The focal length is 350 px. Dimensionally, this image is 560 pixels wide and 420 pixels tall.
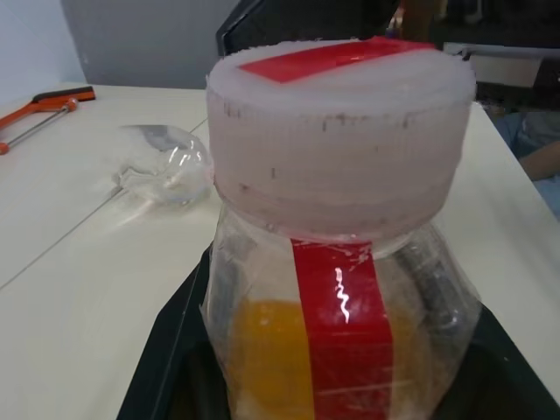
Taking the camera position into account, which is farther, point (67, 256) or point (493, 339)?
point (67, 256)

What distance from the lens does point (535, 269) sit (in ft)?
0.809

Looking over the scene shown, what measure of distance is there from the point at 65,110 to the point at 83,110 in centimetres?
3.0

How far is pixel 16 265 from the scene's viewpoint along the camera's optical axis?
10.28 inches

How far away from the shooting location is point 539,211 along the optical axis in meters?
0.306

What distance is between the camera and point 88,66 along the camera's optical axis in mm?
797

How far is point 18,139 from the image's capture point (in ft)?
1.557

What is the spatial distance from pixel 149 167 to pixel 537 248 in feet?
1.040

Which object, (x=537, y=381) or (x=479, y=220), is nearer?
(x=537, y=381)

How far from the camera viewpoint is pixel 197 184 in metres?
0.301

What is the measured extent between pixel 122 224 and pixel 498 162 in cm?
42.1

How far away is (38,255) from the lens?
0.890 ft

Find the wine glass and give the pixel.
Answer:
[165,165]

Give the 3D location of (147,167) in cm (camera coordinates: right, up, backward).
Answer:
(-11.2, 3.7, -28.9)

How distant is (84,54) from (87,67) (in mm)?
30

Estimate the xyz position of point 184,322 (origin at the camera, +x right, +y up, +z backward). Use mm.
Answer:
(-18, -21, -64)

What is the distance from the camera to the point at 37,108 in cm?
57.3
